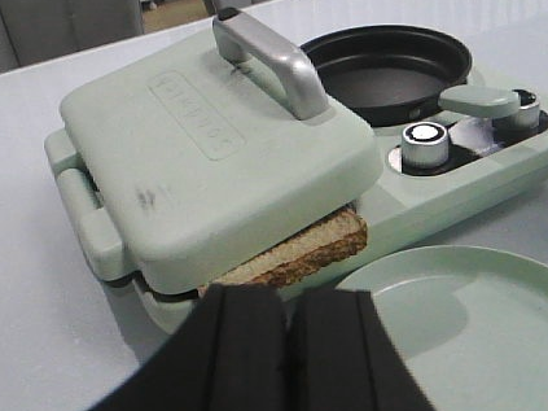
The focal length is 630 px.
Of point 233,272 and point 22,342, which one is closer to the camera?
point 233,272

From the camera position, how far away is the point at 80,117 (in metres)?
0.49

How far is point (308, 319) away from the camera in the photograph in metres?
0.10

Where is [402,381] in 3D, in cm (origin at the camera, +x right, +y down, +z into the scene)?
(1.8, 2.4, 8.9)

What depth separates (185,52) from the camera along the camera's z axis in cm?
52.4

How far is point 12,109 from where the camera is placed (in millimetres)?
757

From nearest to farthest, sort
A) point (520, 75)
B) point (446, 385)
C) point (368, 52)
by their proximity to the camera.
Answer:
point (446, 385), point (368, 52), point (520, 75)

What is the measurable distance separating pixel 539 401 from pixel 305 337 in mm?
298

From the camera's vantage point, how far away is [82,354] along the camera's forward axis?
16.91 inches

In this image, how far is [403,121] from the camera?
0.50m

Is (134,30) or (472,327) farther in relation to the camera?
(134,30)

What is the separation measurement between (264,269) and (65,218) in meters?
0.26

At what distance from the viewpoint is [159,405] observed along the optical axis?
0.08 m

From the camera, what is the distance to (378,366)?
9.2cm

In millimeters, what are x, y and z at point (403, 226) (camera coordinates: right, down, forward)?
(86, 14, 419)

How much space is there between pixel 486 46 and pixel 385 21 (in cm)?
15.3

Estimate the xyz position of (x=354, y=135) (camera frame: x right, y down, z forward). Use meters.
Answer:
(0.049, -0.043, 0.385)

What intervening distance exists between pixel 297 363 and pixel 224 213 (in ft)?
0.88

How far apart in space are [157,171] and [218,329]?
316 mm

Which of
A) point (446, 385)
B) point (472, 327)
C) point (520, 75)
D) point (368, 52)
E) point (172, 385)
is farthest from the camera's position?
point (520, 75)

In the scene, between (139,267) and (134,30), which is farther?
(134,30)

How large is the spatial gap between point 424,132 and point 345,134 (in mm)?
85

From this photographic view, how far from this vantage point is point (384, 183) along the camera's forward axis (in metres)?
0.44
